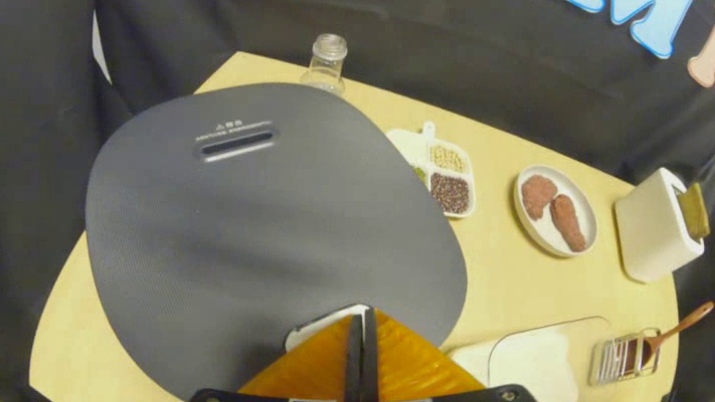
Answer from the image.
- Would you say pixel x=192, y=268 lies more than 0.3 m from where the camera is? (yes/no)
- no
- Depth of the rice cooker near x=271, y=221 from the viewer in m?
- 0.178 m
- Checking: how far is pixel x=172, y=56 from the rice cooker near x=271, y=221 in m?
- 0.676 m
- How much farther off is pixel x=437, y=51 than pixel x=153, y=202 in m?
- 0.403 m
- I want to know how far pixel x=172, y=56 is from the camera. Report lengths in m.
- 0.583 m
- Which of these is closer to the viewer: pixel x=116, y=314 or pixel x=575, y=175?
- pixel x=116, y=314
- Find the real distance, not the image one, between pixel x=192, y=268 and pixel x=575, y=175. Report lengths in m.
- 0.806 m
